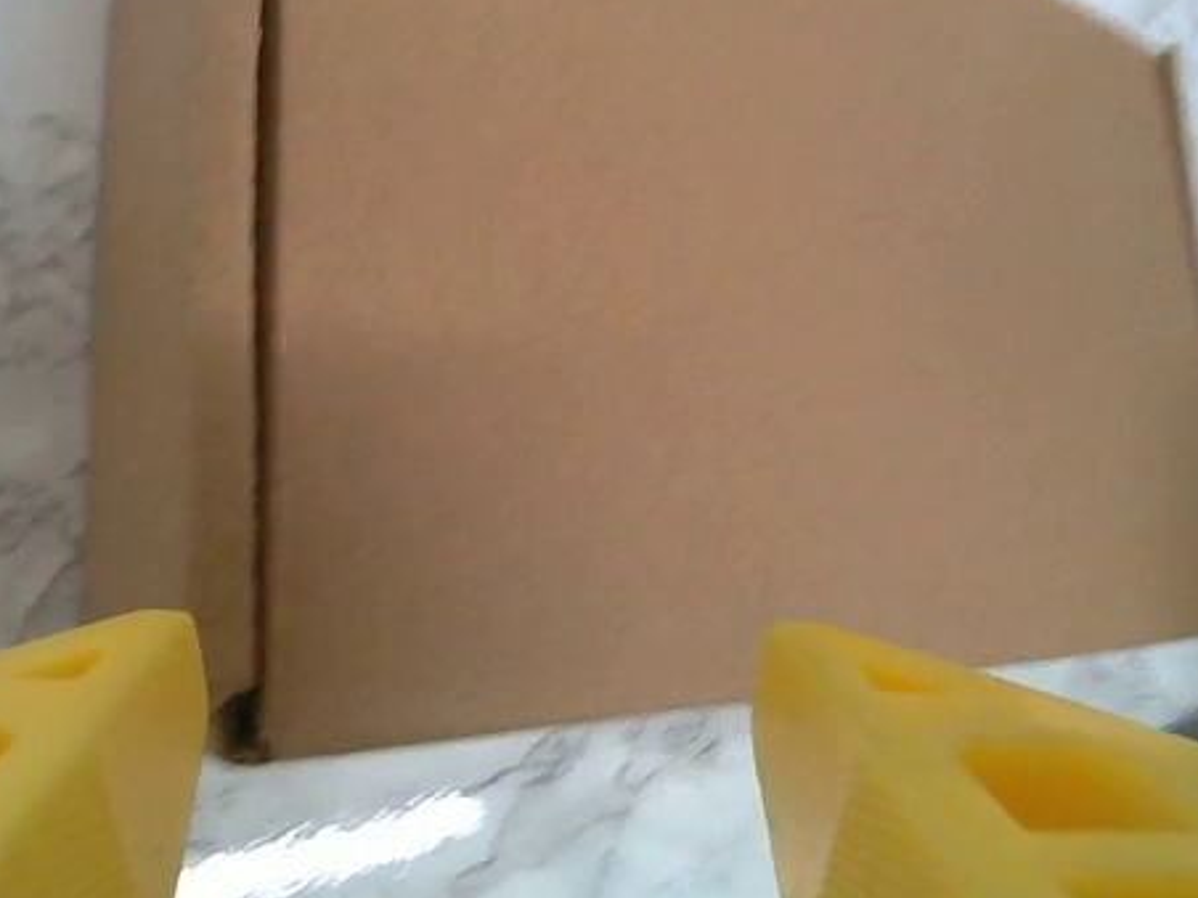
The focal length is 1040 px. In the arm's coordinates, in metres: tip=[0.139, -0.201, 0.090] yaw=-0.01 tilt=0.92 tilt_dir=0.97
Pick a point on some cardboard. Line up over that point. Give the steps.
Cardboard: pixel (708, 245)
Where the gripper would land: (331, 648)
Offset right in the picture ≈ 0.065 m
Offset up in the picture ≈ 0.062 m
Picture right, in the arm's axes = (cos(yaw), sin(yaw)) = (cos(-0.01), sin(-0.01)) = (1.000, -0.010)
Picture up, in the arm's axes = (-sin(yaw), cos(yaw)) = (0.010, 1.000)
Move = offset right × picture right + offset up × picture up = 0.065 × (1.000, -0.010) + 0.062 × (0.010, 1.000) = (0.066, 0.061) m
Target = tip + move = (0.139, -0.201) + (0.066, 0.061) = (0.205, -0.140) m
Length of the move = √(0.066² + 0.061²) = 0.090 m
Already lined up (within 0.02 m)? 0.090 ≥ 0.02, so no
